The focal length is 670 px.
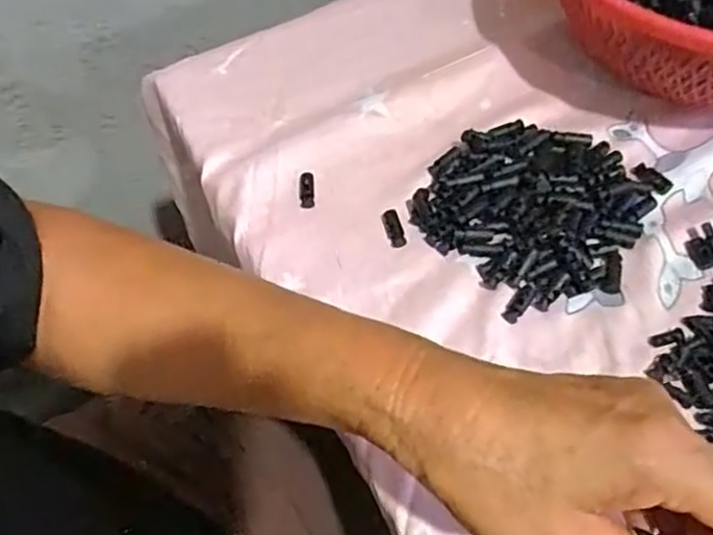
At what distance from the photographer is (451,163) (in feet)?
1.42

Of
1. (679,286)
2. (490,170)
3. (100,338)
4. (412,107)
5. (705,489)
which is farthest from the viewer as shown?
(412,107)

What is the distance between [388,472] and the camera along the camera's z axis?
33.4 cm

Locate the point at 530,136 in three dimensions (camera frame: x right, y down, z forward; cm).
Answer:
(11.4, -8.6, 43.9)

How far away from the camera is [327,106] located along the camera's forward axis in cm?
48.2

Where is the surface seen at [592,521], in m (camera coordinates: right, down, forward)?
(0.079, 0.085, 0.224)

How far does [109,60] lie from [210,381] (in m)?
0.63

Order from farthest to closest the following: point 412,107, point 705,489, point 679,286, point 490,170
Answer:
1. point 412,107
2. point 490,170
3. point 679,286
4. point 705,489

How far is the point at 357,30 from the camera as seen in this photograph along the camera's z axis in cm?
52.6

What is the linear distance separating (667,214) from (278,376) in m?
0.28

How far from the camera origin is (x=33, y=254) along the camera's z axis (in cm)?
28.4

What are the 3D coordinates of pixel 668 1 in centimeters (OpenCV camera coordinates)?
(18.2, -15.5, 39.2)

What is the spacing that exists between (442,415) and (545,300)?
0.566 ft

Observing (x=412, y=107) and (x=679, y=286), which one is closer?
(x=679, y=286)

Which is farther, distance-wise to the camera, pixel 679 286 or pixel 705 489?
pixel 679 286

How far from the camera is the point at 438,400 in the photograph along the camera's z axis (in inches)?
9.12

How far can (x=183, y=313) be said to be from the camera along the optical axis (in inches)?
11.14

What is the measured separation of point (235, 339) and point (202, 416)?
22.3cm

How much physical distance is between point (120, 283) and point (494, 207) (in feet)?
0.74

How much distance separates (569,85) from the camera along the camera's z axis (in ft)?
1.58

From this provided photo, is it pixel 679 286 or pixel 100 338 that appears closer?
pixel 100 338

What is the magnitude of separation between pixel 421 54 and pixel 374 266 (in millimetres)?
195

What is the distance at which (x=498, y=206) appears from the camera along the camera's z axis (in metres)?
0.41
